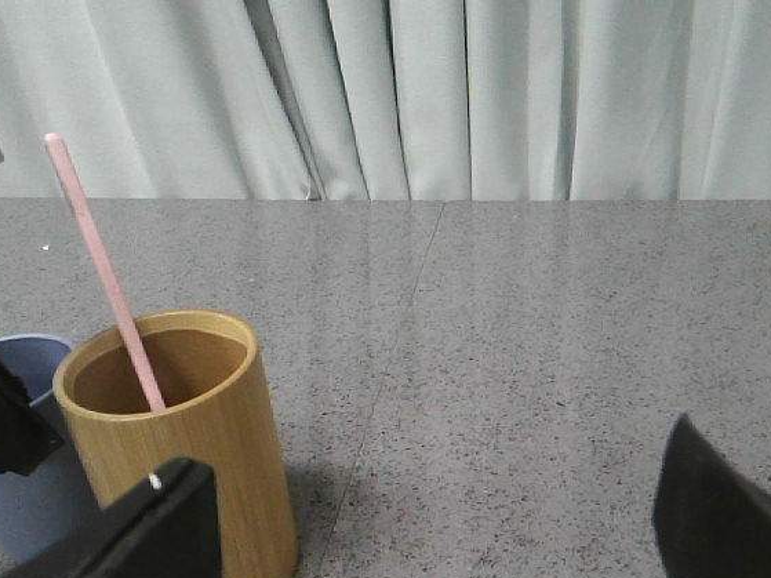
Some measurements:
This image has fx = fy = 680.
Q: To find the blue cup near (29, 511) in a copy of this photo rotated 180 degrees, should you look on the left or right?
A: Right
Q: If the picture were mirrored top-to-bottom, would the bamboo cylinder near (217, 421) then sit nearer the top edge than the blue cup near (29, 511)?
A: No
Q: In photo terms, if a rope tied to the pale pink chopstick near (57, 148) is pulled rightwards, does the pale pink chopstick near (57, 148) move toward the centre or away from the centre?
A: Toward the centre
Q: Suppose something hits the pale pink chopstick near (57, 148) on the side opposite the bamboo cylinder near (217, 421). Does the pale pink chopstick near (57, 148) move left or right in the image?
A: Right
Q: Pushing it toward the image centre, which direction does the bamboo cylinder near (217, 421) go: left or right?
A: Right
